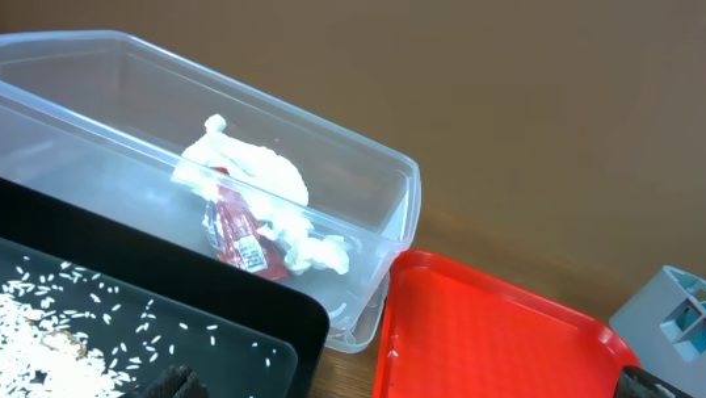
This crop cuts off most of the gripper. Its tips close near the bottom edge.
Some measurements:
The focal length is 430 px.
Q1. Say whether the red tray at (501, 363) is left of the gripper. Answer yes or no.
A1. no

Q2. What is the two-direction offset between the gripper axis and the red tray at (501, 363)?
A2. It's 3.3 inches to the right and 8.1 inches down.

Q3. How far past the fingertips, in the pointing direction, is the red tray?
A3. About 9.2 inches, forward only.

